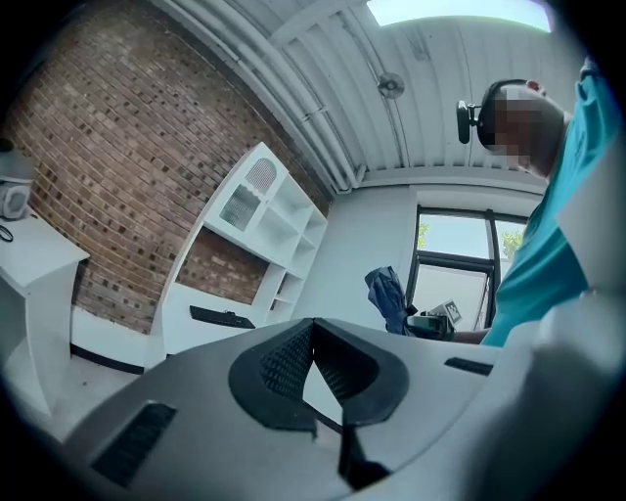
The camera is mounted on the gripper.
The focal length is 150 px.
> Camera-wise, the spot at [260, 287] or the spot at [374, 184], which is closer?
The spot at [260, 287]
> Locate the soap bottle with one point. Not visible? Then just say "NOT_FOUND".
NOT_FOUND
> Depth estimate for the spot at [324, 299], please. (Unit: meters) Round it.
Around 1.6 m
